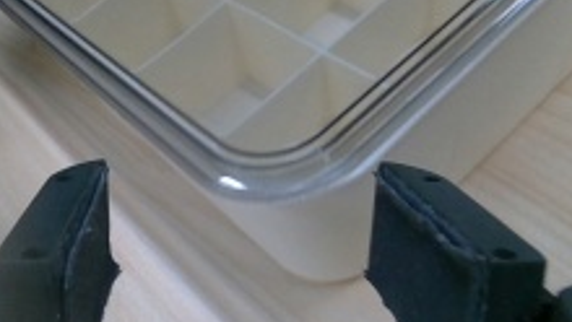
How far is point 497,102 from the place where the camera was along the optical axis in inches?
7.92

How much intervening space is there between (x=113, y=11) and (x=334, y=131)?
167 millimetres

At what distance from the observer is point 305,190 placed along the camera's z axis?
148mm

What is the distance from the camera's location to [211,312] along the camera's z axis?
0.703ft

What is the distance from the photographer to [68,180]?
89mm

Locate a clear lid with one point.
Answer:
[289,1]

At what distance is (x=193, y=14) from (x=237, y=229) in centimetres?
10.9

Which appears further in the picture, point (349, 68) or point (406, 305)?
point (349, 68)

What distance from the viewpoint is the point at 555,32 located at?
0.20 meters

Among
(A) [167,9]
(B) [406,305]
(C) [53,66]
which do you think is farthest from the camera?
(C) [53,66]

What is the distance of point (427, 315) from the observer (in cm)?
8.7

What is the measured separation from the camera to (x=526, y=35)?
0.18 meters

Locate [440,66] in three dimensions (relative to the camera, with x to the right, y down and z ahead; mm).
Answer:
(41, -26, 161)

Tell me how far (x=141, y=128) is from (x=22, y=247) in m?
0.10

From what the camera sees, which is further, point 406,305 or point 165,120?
point 165,120

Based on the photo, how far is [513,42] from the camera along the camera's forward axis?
17.8cm

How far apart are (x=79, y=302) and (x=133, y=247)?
0.556 ft

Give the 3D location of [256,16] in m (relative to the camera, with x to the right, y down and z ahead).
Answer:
(-0.013, -0.060, 0.236)
